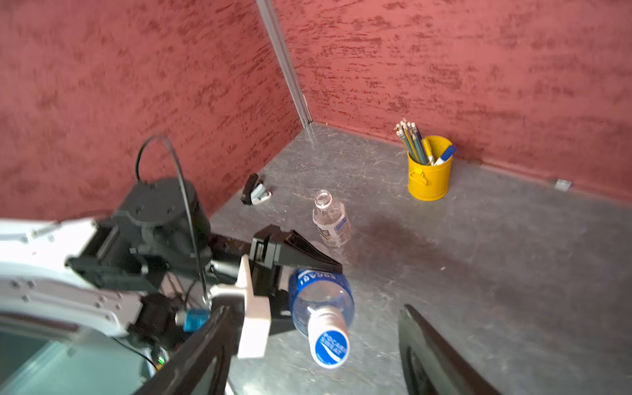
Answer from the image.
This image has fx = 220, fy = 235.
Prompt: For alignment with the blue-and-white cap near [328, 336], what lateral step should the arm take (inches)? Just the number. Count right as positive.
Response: +0.4

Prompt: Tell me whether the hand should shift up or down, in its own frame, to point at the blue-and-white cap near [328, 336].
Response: down

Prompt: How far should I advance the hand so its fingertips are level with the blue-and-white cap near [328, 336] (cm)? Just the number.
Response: 4.0

